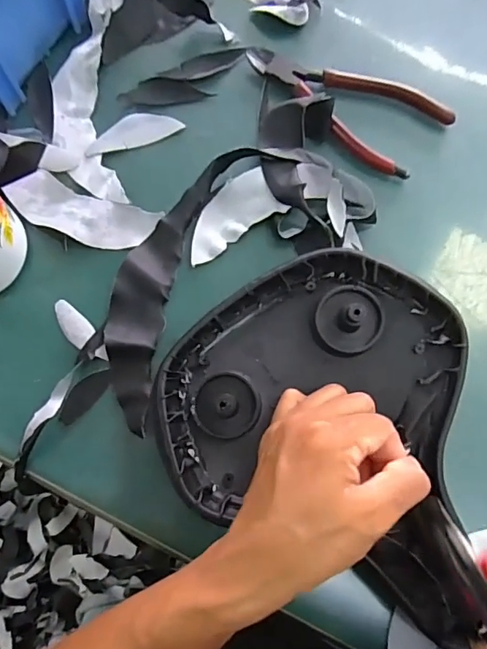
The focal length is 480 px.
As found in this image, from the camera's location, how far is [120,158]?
37.9 cm

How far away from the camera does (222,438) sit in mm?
286

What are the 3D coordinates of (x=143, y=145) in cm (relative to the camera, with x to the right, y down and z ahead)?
(-7.8, -13.5, 38.2)

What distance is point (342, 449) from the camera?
22.0 centimetres

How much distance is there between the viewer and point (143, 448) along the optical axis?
1.046 ft

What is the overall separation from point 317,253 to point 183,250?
106mm

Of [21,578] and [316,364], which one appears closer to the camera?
[316,364]

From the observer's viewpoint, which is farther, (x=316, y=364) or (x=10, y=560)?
(x=10, y=560)

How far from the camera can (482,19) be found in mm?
424

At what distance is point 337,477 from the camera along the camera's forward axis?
0.21 m

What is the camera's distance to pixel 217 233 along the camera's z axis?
1.185ft

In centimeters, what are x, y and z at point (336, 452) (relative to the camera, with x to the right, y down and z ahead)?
(4.3, 6.0, 21.9)

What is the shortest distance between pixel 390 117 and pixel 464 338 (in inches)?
8.03

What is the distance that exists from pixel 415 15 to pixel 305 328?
0.30 meters

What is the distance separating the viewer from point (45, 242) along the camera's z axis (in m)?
0.36

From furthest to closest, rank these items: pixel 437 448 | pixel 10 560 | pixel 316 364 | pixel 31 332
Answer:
pixel 10 560
pixel 31 332
pixel 316 364
pixel 437 448

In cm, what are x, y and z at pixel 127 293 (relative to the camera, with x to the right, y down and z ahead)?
(-8.4, -2.0, 34.4)

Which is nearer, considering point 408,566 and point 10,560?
point 408,566

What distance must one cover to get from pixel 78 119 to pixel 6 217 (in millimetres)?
116

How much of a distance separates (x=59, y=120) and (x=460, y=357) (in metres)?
0.34

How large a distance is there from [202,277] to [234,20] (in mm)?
217

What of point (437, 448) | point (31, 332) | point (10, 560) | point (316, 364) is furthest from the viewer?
point (10, 560)

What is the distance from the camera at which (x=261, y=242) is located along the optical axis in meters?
0.37
